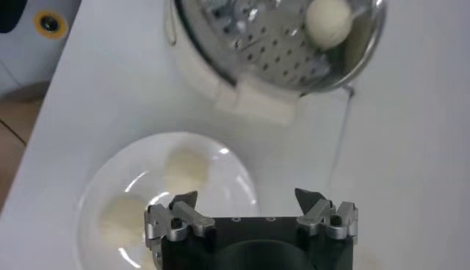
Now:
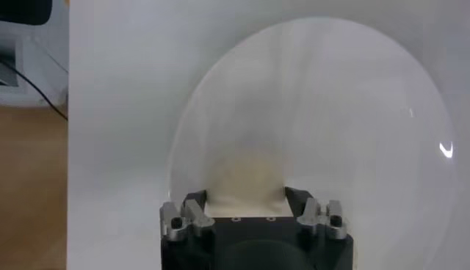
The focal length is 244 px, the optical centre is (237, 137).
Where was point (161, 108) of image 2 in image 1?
[87, 159]
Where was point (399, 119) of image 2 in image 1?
[233, 193]
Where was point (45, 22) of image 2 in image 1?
[6, 31]
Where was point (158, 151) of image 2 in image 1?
[77, 184]
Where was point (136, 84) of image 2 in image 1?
[75, 142]
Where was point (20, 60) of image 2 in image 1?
out of view
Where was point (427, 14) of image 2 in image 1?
[262, 138]
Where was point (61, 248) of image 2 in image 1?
out of view
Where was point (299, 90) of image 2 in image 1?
[176, 165]
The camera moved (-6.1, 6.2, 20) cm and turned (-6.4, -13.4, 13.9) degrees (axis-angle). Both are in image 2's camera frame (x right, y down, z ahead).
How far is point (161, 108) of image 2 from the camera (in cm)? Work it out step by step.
Match in image 1: (87, 159)
Lens distortion: small
With the camera's turn undone = (87, 159) rotated by (6.4, 13.4, -13.9) degrees = (163, 156)
Shift in y = 156 - 108 = 48 px
Pixels from centre = 156 - 137 = 19 px
Depth = (focal length · move down - pixels from centre · move ahead) / shift = (244 · 6.2 - 19 · 20) / 48 = (1512.8 - 380) / 48 = 1132.8 / 48 = 23.6 cm
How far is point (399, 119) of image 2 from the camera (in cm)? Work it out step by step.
Match in image 1: (233, 193)
Lens distortion: small
With the camera's turn undone = (233, 193) rotated by (6.4, 13.4, -13.9) degrees = (301, 159)
Shift in x = 301 - 399 = -98 px
Pixels from centre = 301 - 237 = 64 px
Depth = (focal length · move right - pixels from centre · move ahead) / shift = (244 · (-6.1) - 64 · 20) / (-98) = (-1488.4 - 1280) / (-98) = -2768.4 / (-98) = 28.2 cm
